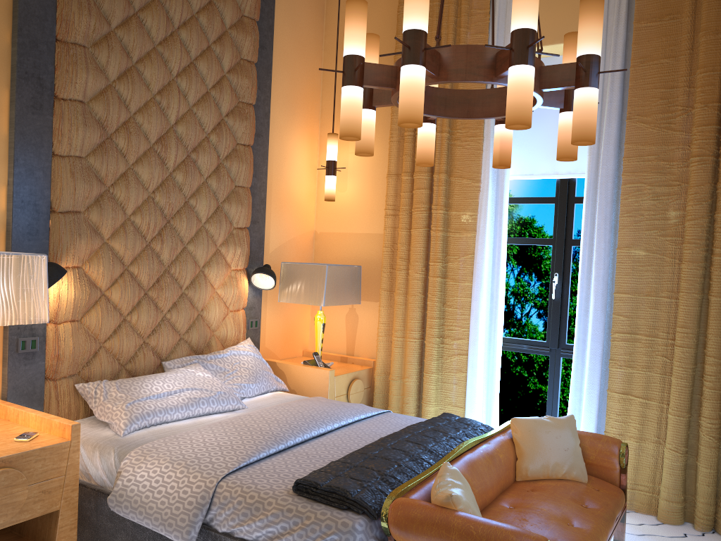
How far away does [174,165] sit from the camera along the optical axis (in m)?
3.88

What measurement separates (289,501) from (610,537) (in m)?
1.53

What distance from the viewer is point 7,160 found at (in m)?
3.08

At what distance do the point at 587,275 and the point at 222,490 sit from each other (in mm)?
2684

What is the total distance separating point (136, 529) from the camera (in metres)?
2.78

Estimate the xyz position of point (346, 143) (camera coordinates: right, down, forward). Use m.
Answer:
(-0.12, -1.15, 5.13)

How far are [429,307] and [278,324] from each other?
1.25m

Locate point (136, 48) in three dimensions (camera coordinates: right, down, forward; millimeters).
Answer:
(-1282, -1345, 3568)

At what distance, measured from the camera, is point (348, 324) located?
16.8 ft

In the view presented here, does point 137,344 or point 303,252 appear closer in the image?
point 137,344

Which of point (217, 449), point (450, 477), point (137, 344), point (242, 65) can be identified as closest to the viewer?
point (450, 477)

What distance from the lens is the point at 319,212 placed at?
5278 millimetres

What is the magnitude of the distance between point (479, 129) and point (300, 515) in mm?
2993

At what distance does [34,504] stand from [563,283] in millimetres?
3497

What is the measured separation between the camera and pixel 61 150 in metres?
3.25

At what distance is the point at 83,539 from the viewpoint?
2.98 m

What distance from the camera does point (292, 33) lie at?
489 cm

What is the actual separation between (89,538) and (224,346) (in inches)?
64.9

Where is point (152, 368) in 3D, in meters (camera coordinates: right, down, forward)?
(-1.27, 0.52, 3.81)

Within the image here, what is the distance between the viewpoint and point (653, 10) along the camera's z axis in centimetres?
378

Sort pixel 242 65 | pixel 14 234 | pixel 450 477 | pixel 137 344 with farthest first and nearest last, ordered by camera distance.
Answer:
pixel 242 65, pixel 137 344, pixel 14 234, pixel 450 477

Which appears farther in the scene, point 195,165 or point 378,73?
point 195,165

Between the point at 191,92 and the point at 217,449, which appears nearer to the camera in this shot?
the point at 217,449
